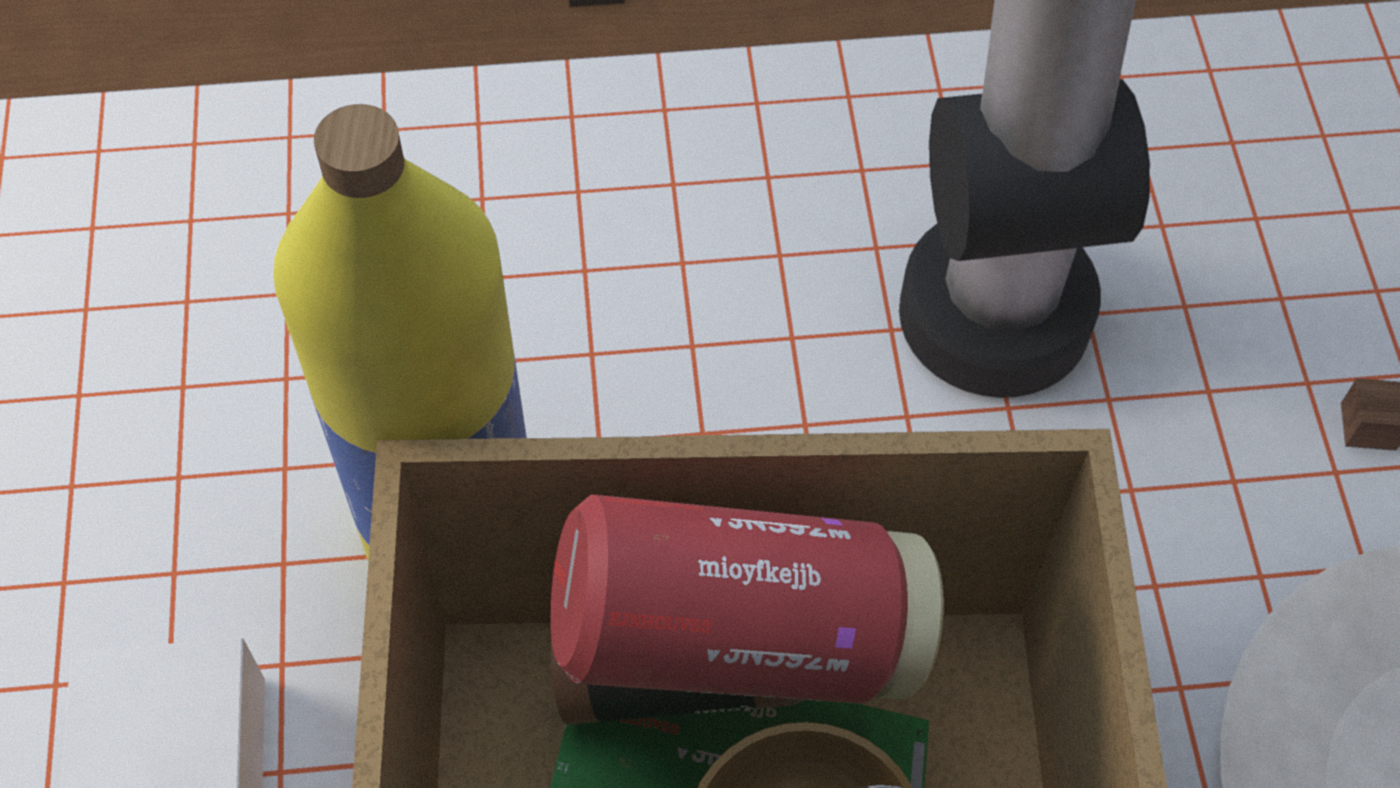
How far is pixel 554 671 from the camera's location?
780 millimetres

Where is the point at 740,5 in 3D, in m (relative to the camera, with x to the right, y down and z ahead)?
(0.046, -0.442, 2.068)

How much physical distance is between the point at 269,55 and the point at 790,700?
1.442 m

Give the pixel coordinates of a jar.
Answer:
(743,602)

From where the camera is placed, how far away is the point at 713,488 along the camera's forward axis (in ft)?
2.500

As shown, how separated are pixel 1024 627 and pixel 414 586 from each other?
0.300m

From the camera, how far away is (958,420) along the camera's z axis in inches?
37.14

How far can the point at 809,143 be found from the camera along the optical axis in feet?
3.390

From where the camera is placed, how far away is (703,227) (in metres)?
1.003

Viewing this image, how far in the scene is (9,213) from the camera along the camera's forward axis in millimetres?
1002

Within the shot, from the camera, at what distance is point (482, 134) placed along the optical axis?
1034mm

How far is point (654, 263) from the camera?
0.991 meters

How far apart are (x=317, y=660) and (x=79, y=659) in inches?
4.36

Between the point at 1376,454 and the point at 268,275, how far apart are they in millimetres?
592

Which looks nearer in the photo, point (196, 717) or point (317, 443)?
point (196, 717)

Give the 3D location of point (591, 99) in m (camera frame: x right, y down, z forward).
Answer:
(-0.063, -0.170, 1.048)

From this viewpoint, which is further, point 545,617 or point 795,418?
point 795,418

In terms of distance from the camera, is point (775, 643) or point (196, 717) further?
point (196, 717)
